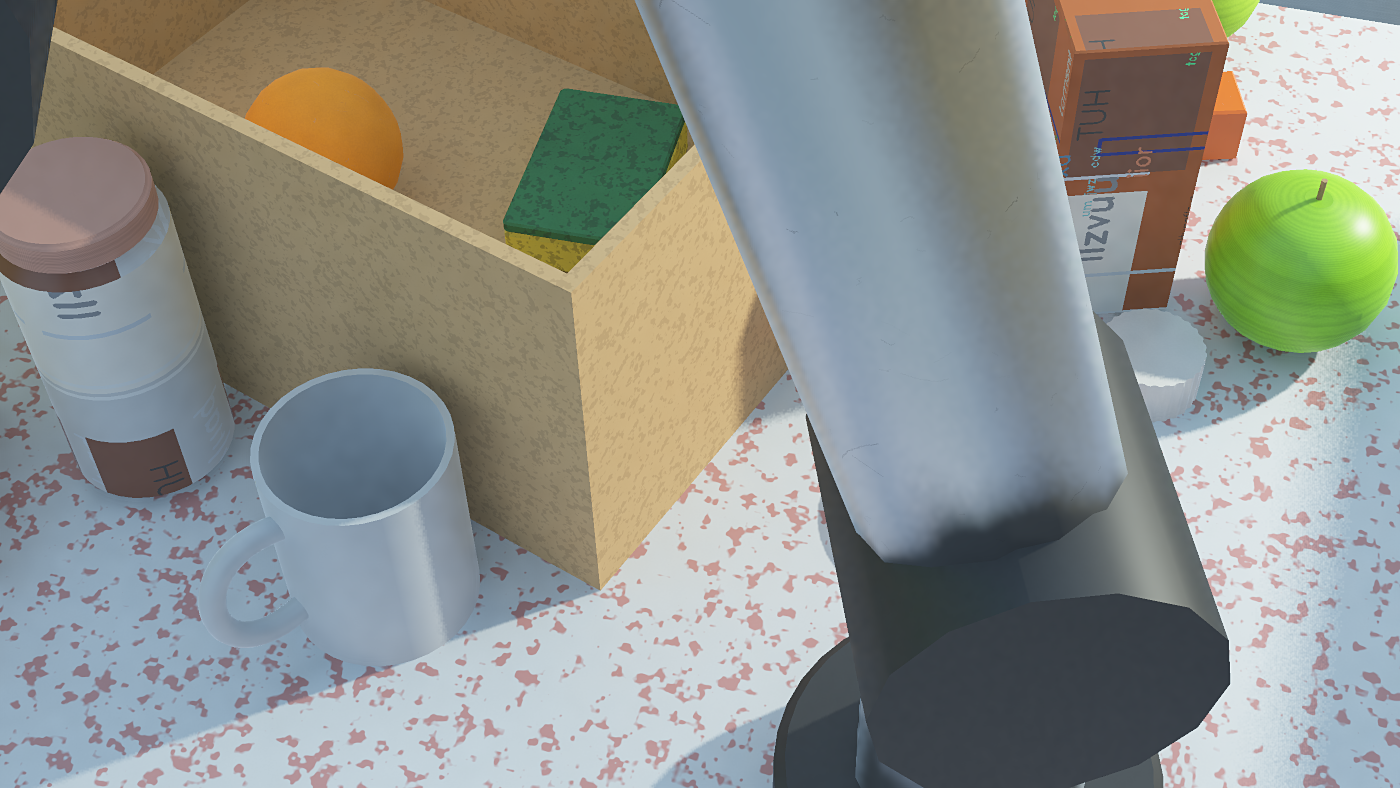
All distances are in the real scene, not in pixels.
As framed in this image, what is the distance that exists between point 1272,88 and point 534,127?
14.39 inches

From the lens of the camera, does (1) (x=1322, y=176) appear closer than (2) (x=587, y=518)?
No

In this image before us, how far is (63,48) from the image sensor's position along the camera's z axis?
0.73 meters

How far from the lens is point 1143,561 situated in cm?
51.5

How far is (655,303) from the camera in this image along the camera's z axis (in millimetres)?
697

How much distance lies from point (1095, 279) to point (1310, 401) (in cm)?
10.4

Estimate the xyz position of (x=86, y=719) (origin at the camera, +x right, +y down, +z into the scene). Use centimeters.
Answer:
(-23.2, 12.3, 73.1)

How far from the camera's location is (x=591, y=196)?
34.33 inches

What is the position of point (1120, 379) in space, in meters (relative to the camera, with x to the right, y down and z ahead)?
(0.124, -0.004, 0.572)

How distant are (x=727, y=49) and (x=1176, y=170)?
45.6cm

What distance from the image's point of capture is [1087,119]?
2.528ft

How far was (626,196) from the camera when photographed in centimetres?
87.1

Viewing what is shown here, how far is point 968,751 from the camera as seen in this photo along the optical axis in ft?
1.82

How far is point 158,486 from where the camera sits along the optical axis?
789 millimetres

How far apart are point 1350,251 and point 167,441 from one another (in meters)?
0.48

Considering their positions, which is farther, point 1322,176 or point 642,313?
point 1322,176
